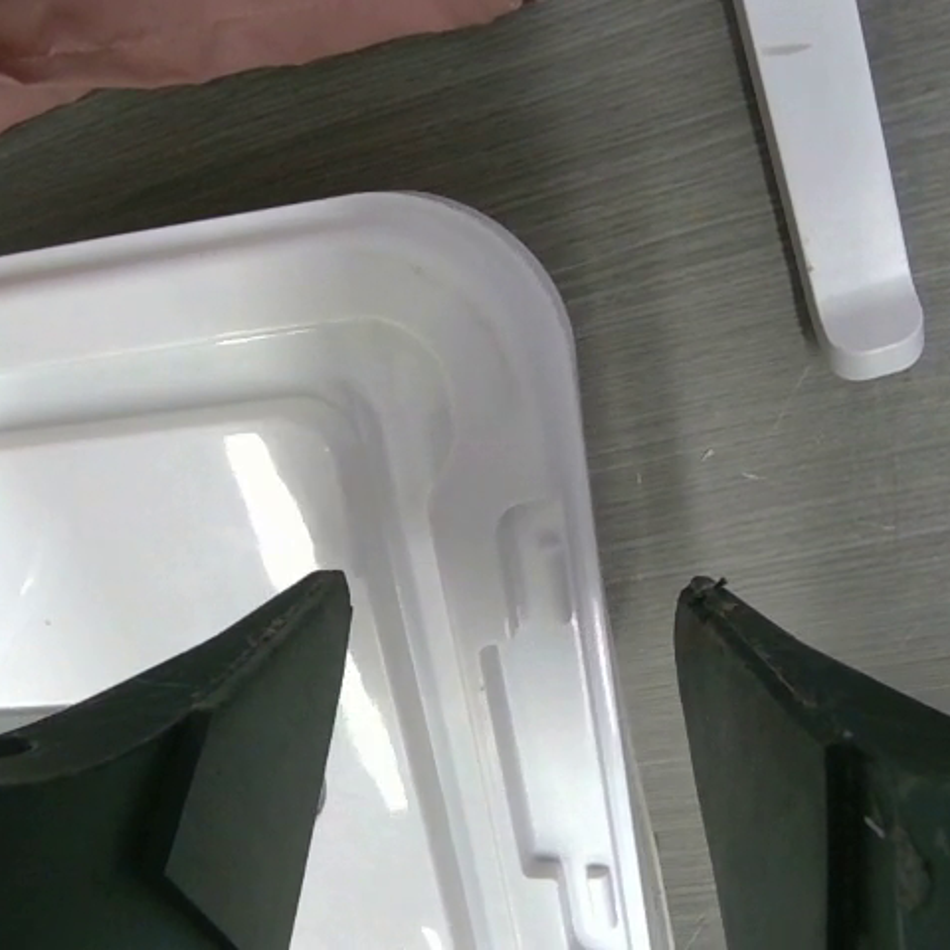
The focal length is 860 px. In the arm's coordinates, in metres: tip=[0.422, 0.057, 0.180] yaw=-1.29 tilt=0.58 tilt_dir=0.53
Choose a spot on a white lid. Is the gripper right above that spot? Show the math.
White lid: pixel (40, 450)
Spot straight below the gripper: (505, 586)
Error right in the image ≈ -0.093 m
Error up in the image ≈ 0.019 m
Image right, in the arm's axes = (cos(yaw), sin(yaw)) = (cos(-1.29), sin(-1.29)) = (0.277, -0.961)
Image up, in the arm's axes = (-sin(yaw), cos(yaw)) = (0.961, 0.277)
Move = error right × image right + error up × image up = -0.093 × (0.277, -0.961) + 0.019 × (0.961, 0.277) = (-0.008, 0.095) m
New position = tip + move = (0.422, 0.057) + (-0.008, 0.095) = (0.414, 0.152) m
Length of the move = √((-0.008)² + 0.095²) = 0.095 m
Lined up (within 0.02 m)? 0.095 ≥ 0.02, so no
